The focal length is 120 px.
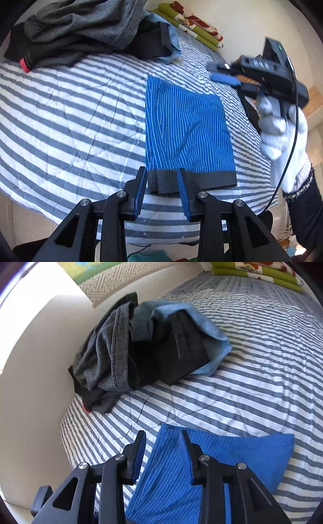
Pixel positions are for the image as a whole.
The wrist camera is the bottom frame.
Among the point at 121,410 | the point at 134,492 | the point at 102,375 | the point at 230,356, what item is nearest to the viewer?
the point at 134,492

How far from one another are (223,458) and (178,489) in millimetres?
83

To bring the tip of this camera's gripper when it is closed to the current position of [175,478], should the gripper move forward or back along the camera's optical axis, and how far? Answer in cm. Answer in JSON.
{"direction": "forward", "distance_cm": 4.1}

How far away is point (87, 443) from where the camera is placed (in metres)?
0.309

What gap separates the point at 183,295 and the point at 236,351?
53.3 centimetres

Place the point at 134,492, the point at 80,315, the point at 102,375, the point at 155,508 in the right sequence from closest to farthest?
1. the point at 155,508
2. the point at 134,492
3. the point at 102,375
4. the point at 80,315

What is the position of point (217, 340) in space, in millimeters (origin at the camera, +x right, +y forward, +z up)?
(107, 202, 120)

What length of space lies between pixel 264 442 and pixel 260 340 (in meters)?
0.234

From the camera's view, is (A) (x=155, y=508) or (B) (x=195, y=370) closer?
(A) (x=155, y=508)

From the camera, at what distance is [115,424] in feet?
0.940

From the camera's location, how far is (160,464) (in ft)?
0.623

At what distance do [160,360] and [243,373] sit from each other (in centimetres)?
16.8

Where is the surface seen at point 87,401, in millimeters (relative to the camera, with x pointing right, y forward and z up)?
(-238, 347, 1)

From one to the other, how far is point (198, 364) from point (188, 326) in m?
0.078

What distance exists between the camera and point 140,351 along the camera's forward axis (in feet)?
0.883

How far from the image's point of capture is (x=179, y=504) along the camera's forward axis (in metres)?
0.145

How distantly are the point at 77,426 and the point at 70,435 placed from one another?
0.194 feet

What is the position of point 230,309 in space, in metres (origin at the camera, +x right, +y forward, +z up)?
(0.231, 0.284, 0.311)

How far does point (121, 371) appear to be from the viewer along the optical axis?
21.9cm

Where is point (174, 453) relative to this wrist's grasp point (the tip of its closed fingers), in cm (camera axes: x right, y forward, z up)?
(1.9, 6.1, -4.6)

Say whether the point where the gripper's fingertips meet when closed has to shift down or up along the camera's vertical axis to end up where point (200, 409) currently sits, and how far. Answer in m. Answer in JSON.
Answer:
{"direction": "up", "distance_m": 0.024}

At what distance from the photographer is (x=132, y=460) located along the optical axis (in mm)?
75

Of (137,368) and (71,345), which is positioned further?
(71,345)

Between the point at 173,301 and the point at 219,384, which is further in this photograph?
the point at 173,301

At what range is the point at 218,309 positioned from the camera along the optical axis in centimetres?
30.8

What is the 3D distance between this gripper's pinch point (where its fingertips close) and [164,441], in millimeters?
82

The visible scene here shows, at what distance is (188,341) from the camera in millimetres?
203
